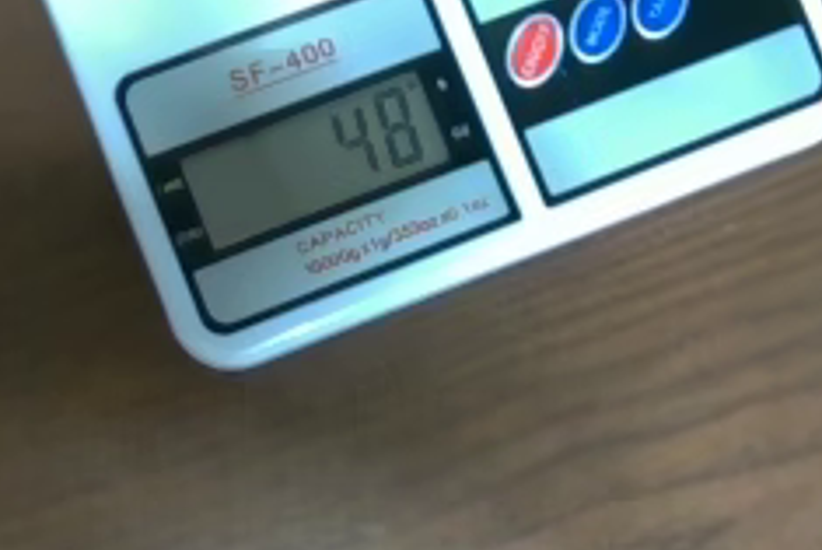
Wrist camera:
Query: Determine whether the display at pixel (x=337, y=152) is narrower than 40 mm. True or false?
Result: true
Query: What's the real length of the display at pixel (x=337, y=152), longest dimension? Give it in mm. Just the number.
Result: 51
